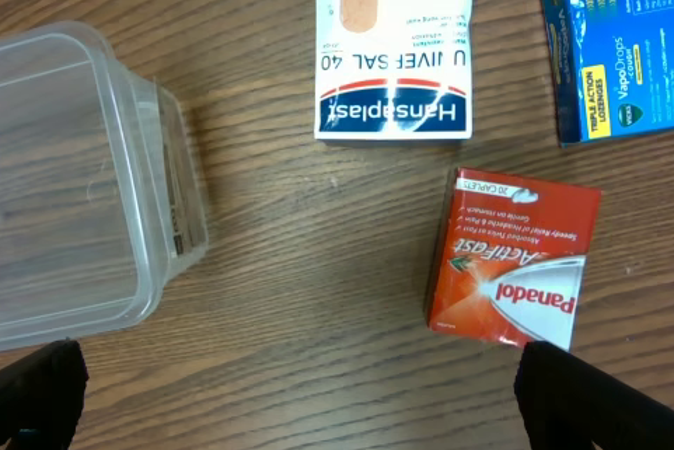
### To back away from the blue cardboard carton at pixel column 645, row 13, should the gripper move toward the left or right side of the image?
Left.

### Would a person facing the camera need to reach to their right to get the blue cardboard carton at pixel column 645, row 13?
No.

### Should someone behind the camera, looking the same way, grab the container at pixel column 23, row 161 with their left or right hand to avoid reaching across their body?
Left.

